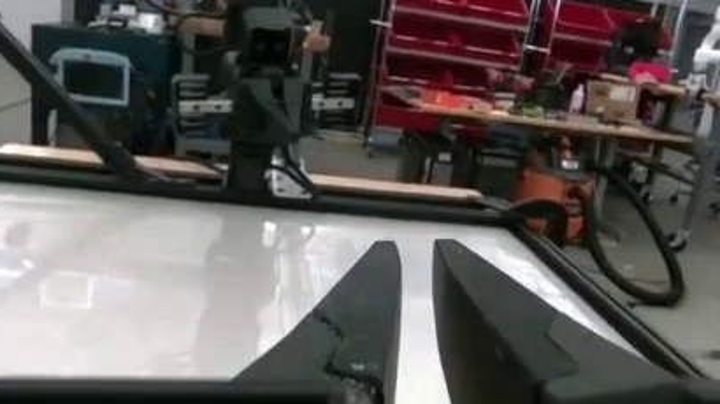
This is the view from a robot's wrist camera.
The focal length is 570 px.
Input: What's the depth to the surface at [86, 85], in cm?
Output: approx. 247.8 centimetres
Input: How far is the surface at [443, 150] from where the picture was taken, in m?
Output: approx. 2.981 metres
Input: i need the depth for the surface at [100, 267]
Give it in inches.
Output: approx. 20.2 inches
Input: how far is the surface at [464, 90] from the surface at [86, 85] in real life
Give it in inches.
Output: approx. 82.2 inches
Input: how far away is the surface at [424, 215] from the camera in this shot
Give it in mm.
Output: approx. 767 millimetres
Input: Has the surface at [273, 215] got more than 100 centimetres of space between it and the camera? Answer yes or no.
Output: no
